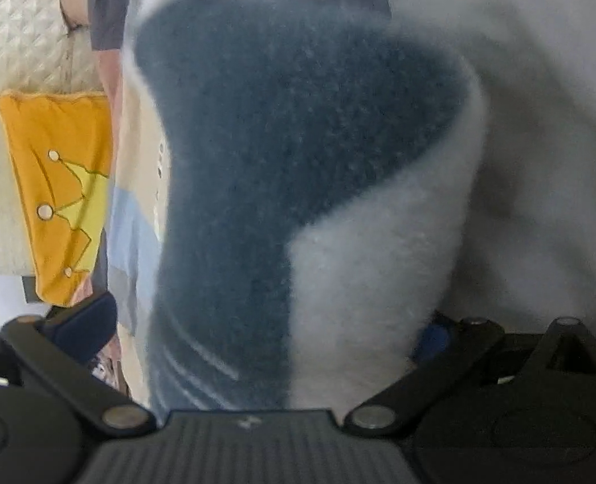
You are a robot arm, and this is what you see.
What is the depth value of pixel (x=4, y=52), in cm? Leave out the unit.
80.0
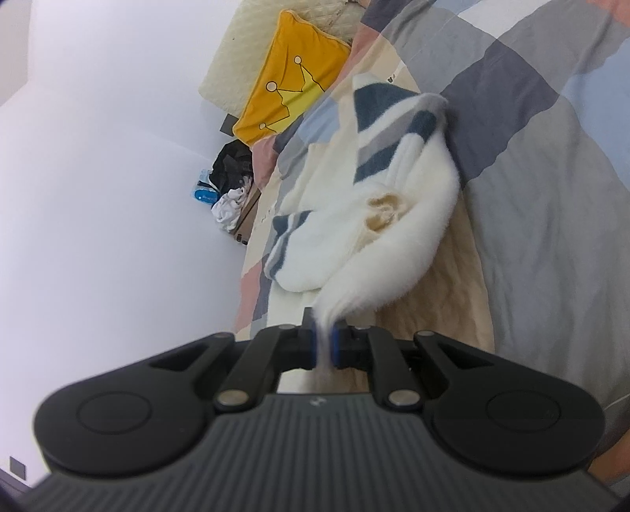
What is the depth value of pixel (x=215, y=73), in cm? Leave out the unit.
114.1
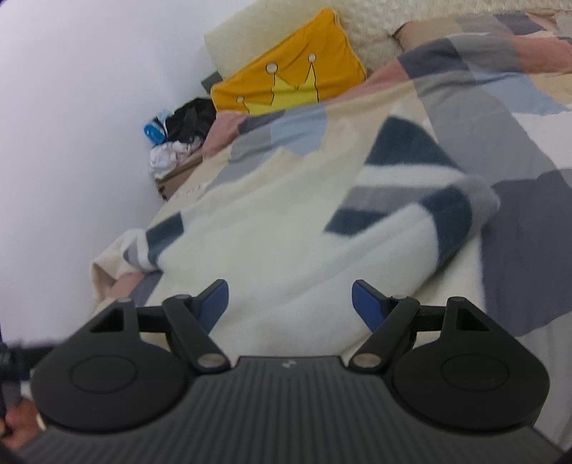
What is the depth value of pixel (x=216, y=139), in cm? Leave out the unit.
89.6
